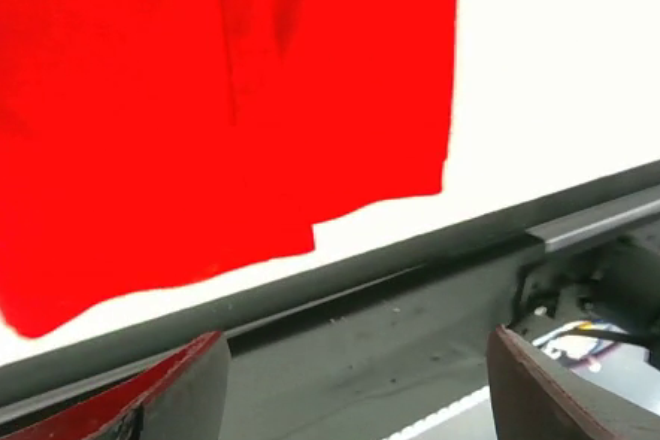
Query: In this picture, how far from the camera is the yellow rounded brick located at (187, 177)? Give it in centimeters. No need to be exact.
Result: I can't see the yellow rounded brick here.
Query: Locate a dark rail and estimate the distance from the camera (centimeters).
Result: (368, 346), 35 cm
